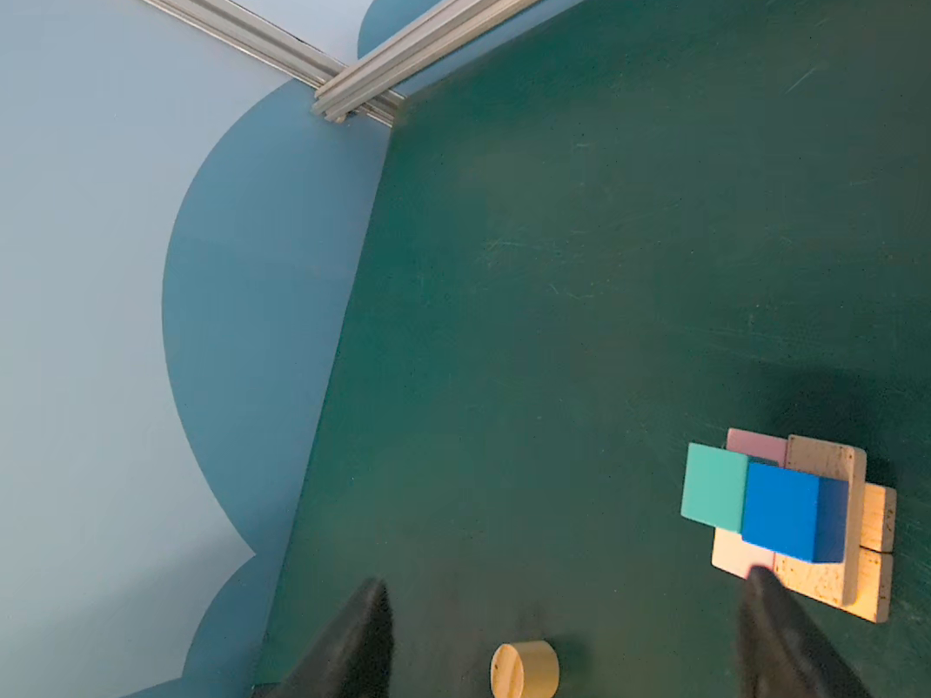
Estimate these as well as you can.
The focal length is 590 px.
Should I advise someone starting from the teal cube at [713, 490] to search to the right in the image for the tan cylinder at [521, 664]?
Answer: No.
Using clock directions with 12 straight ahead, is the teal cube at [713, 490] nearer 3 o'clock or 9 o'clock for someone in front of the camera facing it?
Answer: 9 o'clock.
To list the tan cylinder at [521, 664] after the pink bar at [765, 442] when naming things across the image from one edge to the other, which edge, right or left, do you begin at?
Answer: Right.
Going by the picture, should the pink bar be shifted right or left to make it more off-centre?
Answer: Right.
